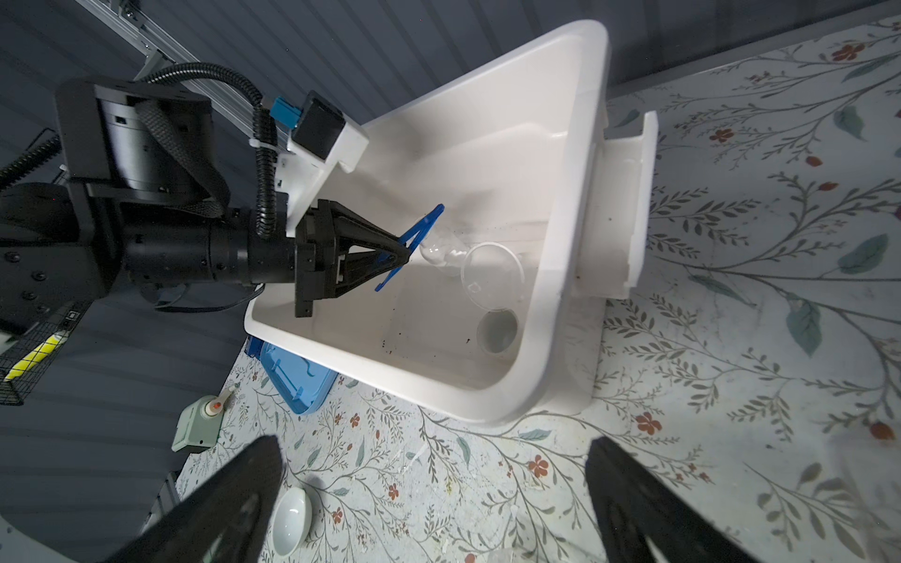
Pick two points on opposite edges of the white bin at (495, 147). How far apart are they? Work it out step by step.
True span ≈ 23.3 cm
Opposite edges: (401, 397), (546, 34)
Apparent span = √((546 - 401)² + (397 - 34)²) = 391 px
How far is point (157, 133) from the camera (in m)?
0.18
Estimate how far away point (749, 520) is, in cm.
18.6
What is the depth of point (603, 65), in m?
0.17
